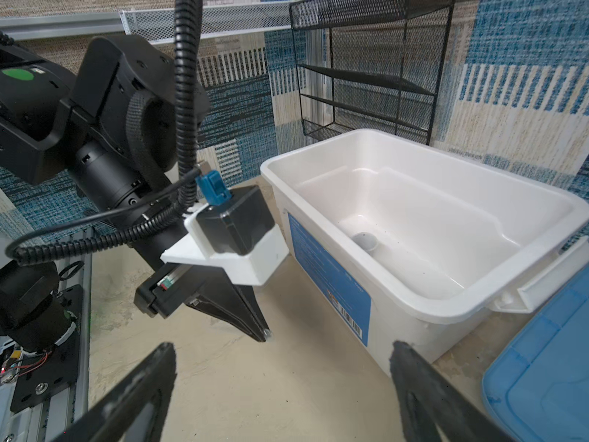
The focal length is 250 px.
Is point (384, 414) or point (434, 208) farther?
point (434, 208)

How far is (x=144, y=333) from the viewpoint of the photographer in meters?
0.381

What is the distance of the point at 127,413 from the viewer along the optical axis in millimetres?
65

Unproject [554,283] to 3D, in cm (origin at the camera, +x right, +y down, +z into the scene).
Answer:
(19.3, 4.3, 19.5)

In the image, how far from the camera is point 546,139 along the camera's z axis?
1.430 feet

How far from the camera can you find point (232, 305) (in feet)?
0.658

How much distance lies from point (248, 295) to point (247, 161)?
653mm

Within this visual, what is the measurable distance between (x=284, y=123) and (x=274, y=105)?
0.228 feet

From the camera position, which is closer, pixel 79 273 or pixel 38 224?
pixel 79 273

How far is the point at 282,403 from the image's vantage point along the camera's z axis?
29.7 centimetres

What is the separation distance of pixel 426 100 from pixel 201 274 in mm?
586

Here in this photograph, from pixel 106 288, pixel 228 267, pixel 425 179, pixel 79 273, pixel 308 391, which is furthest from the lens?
pixel 79 273

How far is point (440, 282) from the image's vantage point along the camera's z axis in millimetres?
409

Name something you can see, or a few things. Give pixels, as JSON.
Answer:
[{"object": "small white bowl", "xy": [364, 241]}]

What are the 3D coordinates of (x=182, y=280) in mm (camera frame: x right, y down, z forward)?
(-81, 40, 176)

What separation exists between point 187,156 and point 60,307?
431 millimetres

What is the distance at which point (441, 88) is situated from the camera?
537 mm

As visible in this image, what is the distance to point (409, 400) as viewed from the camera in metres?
0.085
